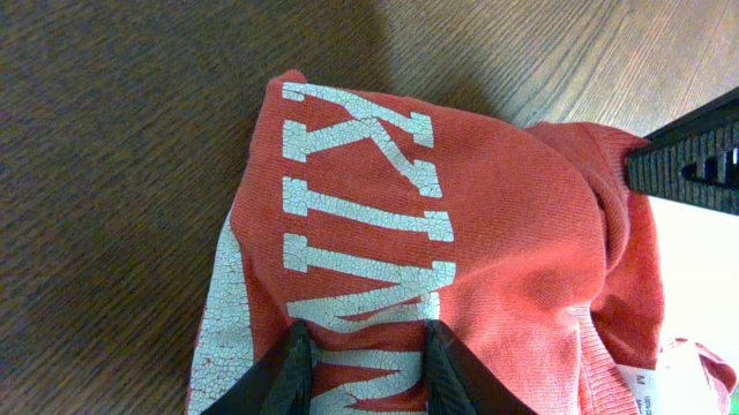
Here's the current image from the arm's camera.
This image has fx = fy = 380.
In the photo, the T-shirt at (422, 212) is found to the right of the gripper.
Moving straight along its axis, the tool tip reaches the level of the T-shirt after 1.3 centimetres.
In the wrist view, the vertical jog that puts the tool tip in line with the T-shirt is 3.0 centimetres up.
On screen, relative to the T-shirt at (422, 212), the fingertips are lower.
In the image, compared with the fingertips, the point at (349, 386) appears lower.
